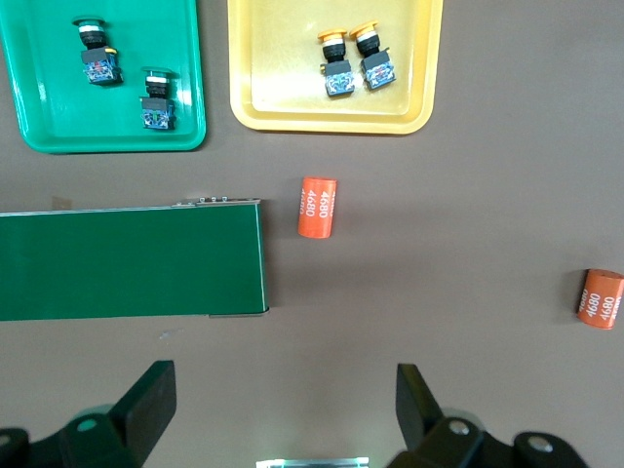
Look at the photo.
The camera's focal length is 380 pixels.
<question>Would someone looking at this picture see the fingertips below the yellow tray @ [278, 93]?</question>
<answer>Yes.</answer>
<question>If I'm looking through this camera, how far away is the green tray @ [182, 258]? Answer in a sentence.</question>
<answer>The green tray @ [182, 258] appears at a camera distance of 50.0 centimeters.</answer>
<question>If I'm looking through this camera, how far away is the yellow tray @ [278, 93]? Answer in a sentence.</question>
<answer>The yellow tray @ [278, 93] appears at a camera distance of 51.4 centimeters.</answer>
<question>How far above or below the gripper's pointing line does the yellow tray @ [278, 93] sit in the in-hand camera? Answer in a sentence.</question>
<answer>Aligning the fingers with the yellow tray @ [278, 93], as seen in the wrist camera, takes a vertical move of 21.3 centimeters up.</answer>
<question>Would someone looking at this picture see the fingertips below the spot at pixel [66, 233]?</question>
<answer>Yes.</answer>
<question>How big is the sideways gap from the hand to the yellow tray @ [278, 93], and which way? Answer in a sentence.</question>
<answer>The lateral offset of the yellow tray @ [278, 93] from the gripper fingertips is 3.5 centimeters left.</answer>
